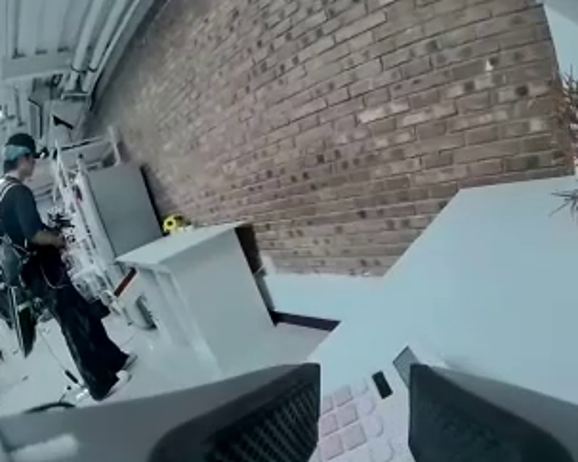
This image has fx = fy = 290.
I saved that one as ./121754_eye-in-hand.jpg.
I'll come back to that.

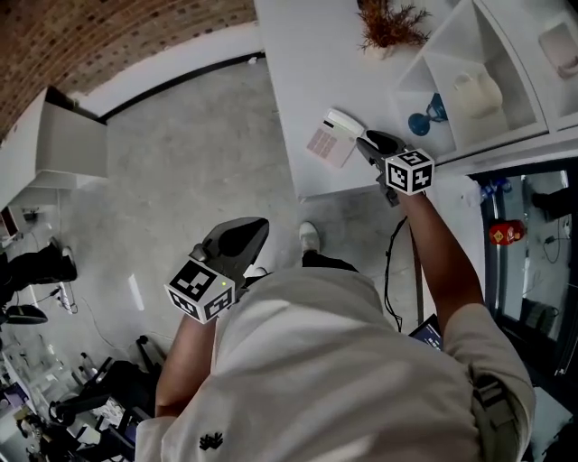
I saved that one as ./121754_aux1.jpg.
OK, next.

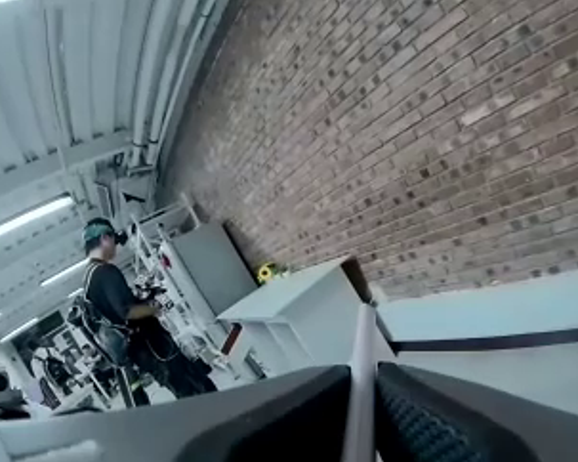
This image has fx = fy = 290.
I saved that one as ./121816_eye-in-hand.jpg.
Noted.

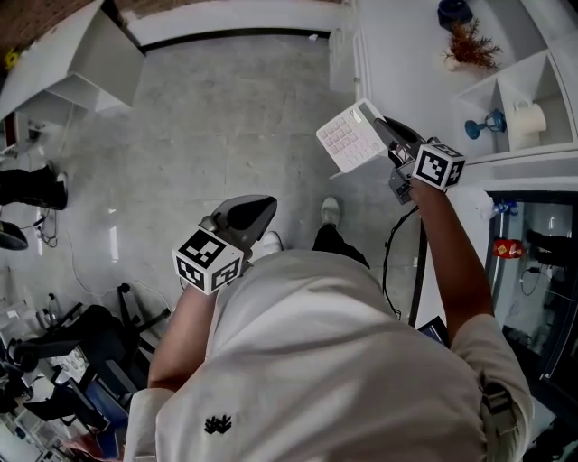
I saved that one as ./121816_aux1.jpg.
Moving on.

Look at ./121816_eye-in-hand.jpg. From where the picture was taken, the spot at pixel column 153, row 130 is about 2.75 m away.
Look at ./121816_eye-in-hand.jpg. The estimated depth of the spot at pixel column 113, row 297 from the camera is 1.53 m.
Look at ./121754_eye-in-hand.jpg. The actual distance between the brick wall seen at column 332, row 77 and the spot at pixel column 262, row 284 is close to 1.40 m.
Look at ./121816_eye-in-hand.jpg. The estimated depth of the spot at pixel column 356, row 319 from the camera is 1.65 m.
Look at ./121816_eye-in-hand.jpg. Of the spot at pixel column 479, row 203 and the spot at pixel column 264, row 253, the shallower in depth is the spot at pixel column 479, row 203.
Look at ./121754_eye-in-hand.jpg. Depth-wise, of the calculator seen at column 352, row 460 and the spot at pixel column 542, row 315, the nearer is the calculator seen at column 352, row 460.
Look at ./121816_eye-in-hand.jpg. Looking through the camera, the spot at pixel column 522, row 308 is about 1.01 m away.
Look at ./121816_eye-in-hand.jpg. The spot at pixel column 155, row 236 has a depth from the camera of 3.05 m.
